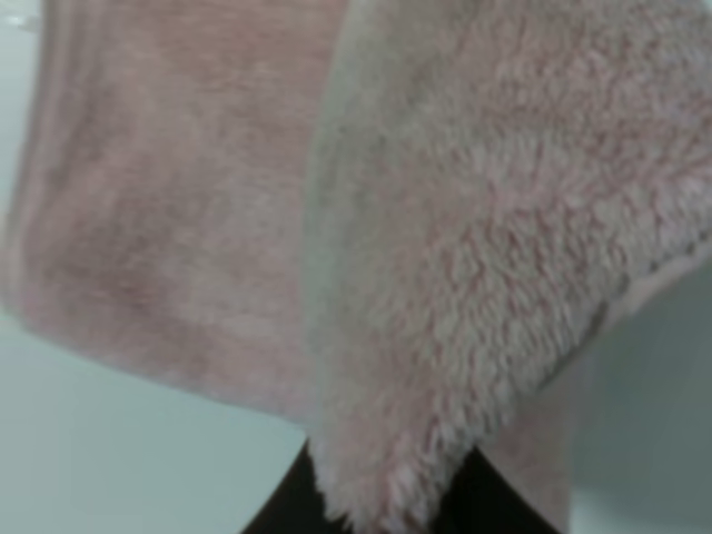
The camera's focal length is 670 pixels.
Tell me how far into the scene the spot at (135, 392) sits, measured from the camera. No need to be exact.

approximately 10 inches

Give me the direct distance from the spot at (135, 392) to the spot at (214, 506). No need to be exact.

approximately 2 inches

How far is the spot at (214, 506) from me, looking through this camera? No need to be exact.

approximately 11 inches

